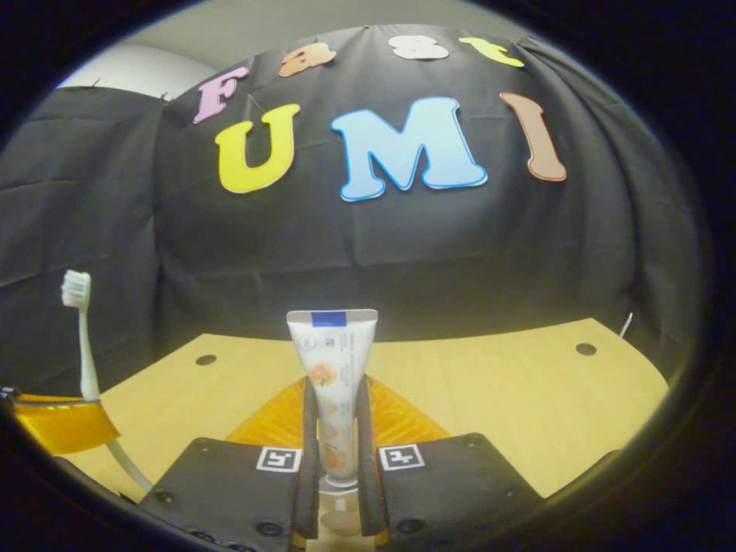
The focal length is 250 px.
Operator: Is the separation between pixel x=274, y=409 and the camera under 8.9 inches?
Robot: Yes.
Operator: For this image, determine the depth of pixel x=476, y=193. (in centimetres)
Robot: About 50.8 centimetres.
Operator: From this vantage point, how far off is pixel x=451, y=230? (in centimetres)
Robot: About 53.7 centimetres.
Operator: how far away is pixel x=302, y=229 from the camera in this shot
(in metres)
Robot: About 0.612 metres.
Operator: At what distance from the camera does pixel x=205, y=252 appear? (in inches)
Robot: About 27.2 inches.
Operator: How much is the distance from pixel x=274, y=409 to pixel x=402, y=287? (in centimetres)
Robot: About 50.3 centimetres.
